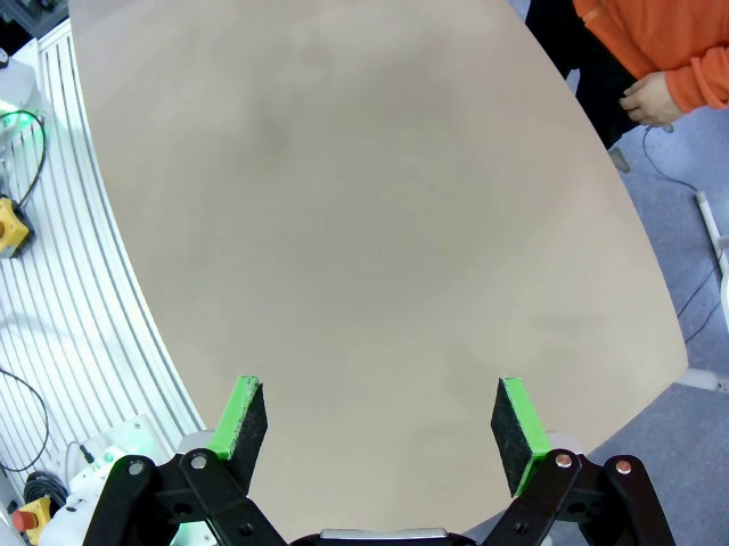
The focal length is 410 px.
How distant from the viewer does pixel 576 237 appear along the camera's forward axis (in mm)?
462

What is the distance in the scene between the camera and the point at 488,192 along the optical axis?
459 mm

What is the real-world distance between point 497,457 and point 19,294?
0.804 meters

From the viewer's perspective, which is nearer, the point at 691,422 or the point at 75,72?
the point at 75,72

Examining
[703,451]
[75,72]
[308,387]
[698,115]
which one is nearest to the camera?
[308,387]

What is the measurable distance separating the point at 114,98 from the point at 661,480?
2142 millimetres

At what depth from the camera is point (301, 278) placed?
0.442 m

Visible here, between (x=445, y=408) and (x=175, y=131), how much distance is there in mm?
453

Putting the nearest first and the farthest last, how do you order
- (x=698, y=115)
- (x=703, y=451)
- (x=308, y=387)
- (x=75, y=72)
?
(x=308, y=387) → (x=75, y=72) → (x=703, y=451) → (x=698, y=115)

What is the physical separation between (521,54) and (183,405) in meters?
0.693

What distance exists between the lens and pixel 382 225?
450mm

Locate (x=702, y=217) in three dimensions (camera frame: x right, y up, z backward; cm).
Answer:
(149.3, 28.4, -140.4)

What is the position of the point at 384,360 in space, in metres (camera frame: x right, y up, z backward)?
(0.020, -0.084, -0.442)

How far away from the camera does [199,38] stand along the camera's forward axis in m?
0.454

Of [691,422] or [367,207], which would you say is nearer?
[367,207]

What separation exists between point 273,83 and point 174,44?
16.4 centimetres

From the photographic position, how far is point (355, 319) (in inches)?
17.42

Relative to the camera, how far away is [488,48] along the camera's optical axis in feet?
1.548

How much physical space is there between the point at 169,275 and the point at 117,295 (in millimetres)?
215

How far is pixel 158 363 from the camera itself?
56.7cm

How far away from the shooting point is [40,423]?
21.54 inches

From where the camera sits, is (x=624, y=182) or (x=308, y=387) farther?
(x=624, y=182)

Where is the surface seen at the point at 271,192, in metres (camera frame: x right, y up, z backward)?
(-0.104, 0.098, -0.446)
